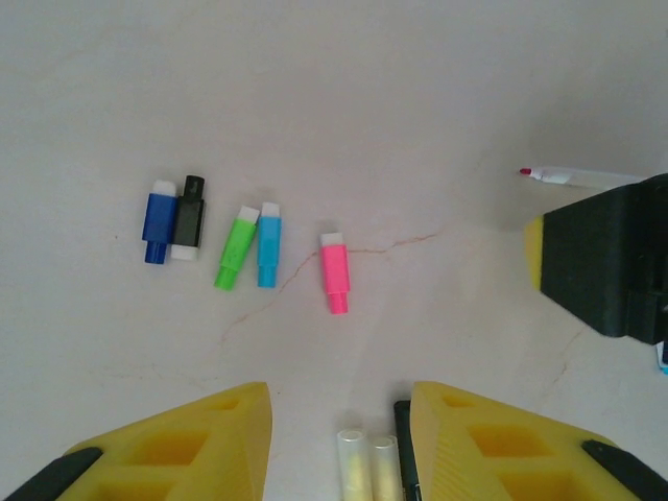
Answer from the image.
Tell me: right or left, which direction moves the gripper away from the blue pen cap at (269, 216)?
A: left B: right
B
With fingertips that can travel 62 mm in a straight line, would the gripper manage to reach the pink pen cap at (332, 247)?
A: Yes B: No
B
If the gripper moves 60 mm forward, will its fingertips overshoot the blue pen cap at (269, 216)?
A: Yes B: No
B
